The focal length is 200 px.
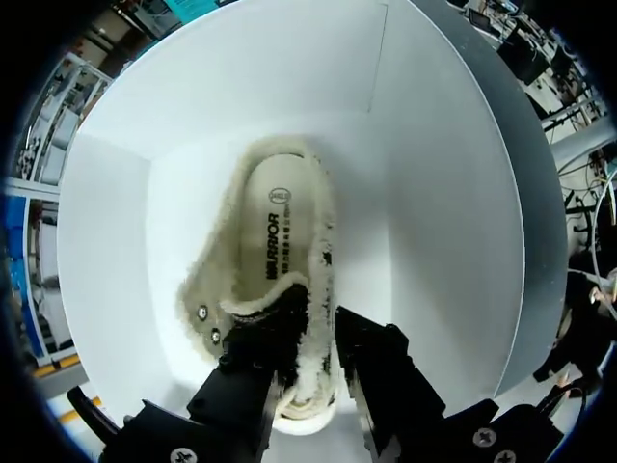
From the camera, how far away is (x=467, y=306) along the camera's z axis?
6.4cm

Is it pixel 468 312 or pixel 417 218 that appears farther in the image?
pixel 417 218

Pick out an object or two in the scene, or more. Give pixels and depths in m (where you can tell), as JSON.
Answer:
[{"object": "white shoebox", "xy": [241, 87], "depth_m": 0.122}, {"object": "fleece-lined shoe", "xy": [225, 274]}]

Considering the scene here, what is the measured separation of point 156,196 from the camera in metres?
0.20

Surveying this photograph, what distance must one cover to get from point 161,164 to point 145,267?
0.14 metres

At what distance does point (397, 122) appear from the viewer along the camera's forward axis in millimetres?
112

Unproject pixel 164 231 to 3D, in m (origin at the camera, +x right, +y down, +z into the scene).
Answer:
(-0.183, -0.008, 0.200)

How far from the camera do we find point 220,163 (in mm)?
192

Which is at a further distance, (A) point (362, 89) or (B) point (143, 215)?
(B) point (143, 215)

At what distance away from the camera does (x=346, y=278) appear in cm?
17.3

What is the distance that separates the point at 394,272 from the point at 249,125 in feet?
0.66

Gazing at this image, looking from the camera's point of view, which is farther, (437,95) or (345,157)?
(345,157)

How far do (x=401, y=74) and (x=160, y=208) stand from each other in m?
0.28

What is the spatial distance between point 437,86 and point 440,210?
0.193 ft

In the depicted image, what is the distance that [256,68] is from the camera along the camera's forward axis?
0.10m

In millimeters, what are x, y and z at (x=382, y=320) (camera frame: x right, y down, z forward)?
(62, 76, 168)

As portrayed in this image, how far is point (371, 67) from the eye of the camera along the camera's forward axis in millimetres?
107

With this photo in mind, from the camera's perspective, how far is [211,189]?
0.629 feet
